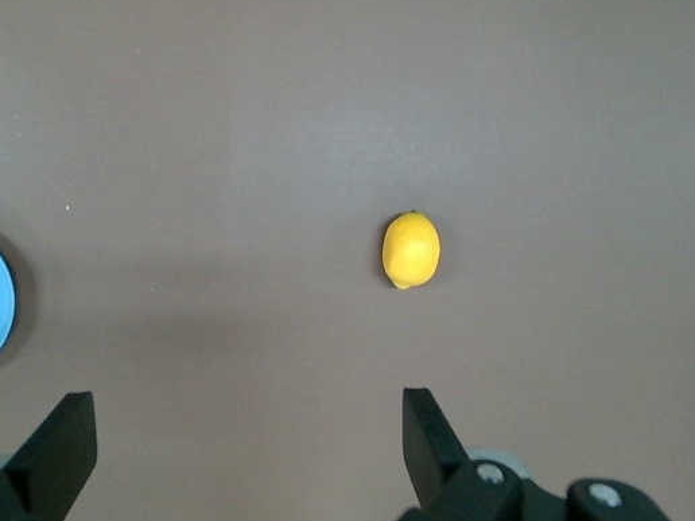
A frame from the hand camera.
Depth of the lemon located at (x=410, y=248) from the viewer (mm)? 589
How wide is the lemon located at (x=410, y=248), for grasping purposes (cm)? 6.3
